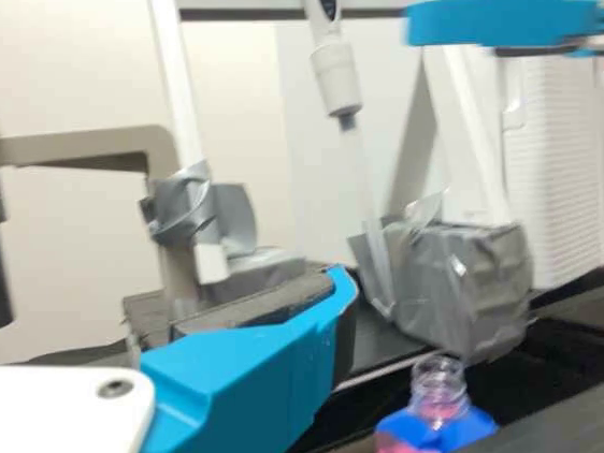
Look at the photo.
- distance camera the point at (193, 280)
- In this image, the depth of the point at (193, 280) is roughly 36.3 cm.
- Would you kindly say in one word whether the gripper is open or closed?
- Open
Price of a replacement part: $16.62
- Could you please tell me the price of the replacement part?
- $16.62
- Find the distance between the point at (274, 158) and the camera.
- Along the camera's viewing axis, the point at (274, 158) is 96.4 cm out.
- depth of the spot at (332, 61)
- In camera coordinates, the spot at (332, 61) has a depth of 35.3 cm.
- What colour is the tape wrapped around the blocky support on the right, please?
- Silvery grey
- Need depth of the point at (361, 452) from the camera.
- The depth at the point at (361, 452) is 50.3 cm.
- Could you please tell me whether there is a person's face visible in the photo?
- No, there is no person's face visible in the photo.
